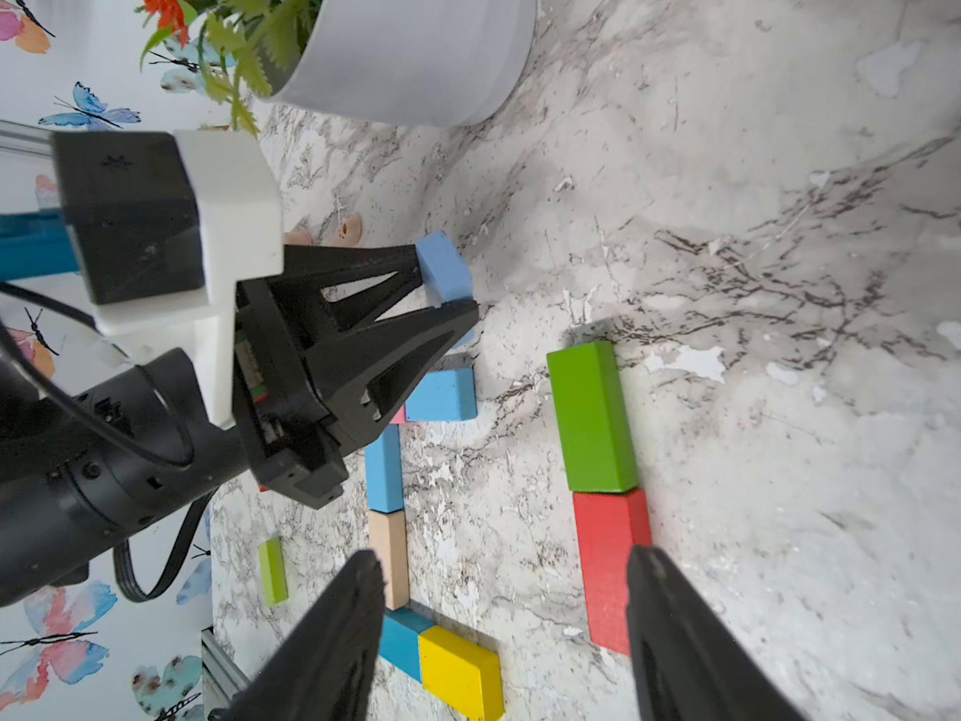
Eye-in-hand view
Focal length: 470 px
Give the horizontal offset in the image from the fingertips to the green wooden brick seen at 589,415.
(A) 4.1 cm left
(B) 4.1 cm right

B

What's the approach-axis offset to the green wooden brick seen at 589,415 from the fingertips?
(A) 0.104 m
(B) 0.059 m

A

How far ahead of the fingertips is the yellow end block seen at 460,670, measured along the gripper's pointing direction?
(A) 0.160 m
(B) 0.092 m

B

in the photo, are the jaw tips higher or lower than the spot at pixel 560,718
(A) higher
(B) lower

A

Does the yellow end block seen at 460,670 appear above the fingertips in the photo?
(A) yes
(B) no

B

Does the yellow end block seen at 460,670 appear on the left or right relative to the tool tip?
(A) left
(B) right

A

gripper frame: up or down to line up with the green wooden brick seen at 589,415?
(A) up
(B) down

B

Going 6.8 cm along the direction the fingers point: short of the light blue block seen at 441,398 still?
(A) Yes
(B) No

A

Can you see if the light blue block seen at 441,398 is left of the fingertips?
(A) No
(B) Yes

B

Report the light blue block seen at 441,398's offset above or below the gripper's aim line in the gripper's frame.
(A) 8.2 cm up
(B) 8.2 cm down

B

